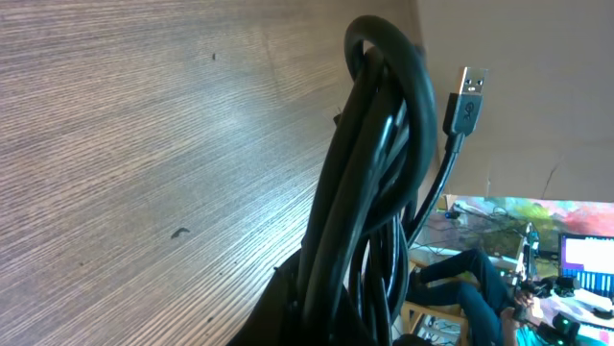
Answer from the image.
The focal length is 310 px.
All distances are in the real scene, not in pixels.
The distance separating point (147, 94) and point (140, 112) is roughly 0.018 m.
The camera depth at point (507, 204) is 2.254 m.
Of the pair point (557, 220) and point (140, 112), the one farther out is point (557, 220).
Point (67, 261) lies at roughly 0.241 m from the camera.
